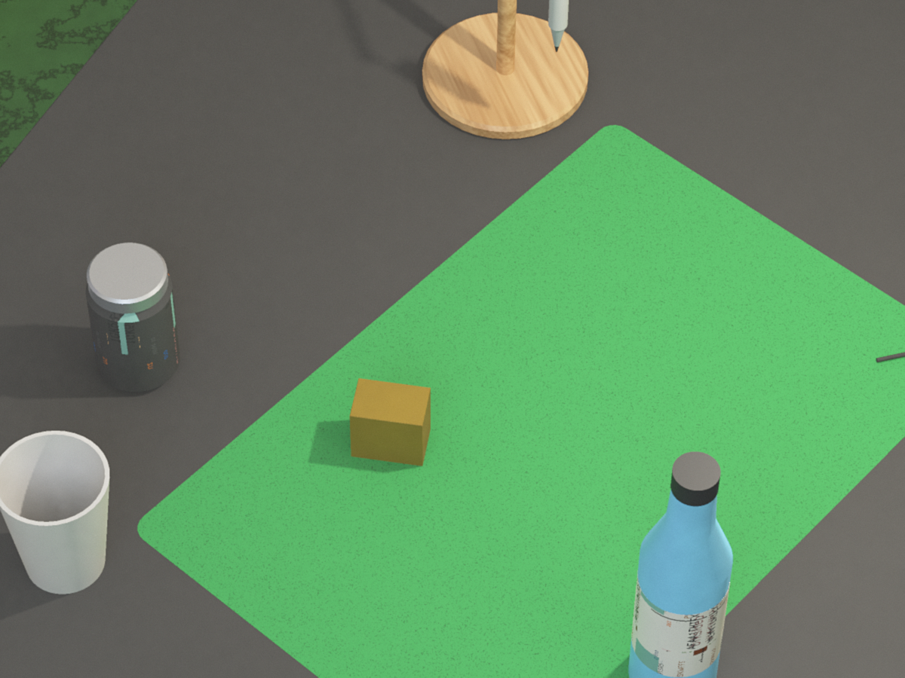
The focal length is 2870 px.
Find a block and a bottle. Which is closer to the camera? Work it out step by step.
Block: at (390, 422), depth ≈ 203.0 cm
Bottle: at (682, 579), depth ≈ 182.5 cm
Comparison: 182.5 < 203.0
Answer: bottle
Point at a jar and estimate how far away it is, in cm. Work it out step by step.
Pixel: (132, 317)
Endpoints: (123, 242), (140, 391)
Apparent size = √((140 − 123)² + (391 − 242)²) = 150 px
True size ≈ 11.4 cm
Depth = focal length × true size / apparent size = 2870 × 11.4 / 150 = 218.1 cm
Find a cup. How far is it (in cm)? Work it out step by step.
Pixel: (56, 493)
Endpoints: (54, 431), (54, 593)
Apparent size = 593 − 431 = 162 px
True size ≈ 11.7 cm
Depth = focal length × true size / apparent size = 2870 × 11.7 / 162 = 207.3 cm
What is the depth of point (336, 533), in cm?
202.8
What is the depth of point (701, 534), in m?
1.806
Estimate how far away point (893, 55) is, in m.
2.327
